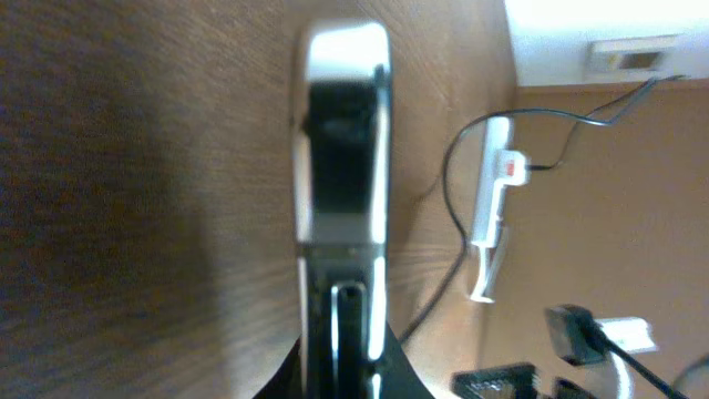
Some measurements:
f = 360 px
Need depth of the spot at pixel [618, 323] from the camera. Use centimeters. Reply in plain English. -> The z-distance from the camera to the spot at pixel [618, 323] is 29.0 centimeters.
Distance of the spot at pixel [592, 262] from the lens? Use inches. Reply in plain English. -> The spot at pixel [592, 262] sits 31.0 inches from the camera.
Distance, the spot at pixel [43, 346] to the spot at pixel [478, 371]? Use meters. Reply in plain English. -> From the spot at pixel [43, 346] to the spot at pixel [478, 371] it is 0.348 meters.
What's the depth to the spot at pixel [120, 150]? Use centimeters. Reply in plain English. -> The spot at pixel [120, 150] sits 9.3 centimeters from the camera.
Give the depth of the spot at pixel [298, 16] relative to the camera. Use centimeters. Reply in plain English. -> The spot at pixel [298, 16] is at a depth of 14.7 centimeters.
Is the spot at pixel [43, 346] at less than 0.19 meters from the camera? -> Yes.
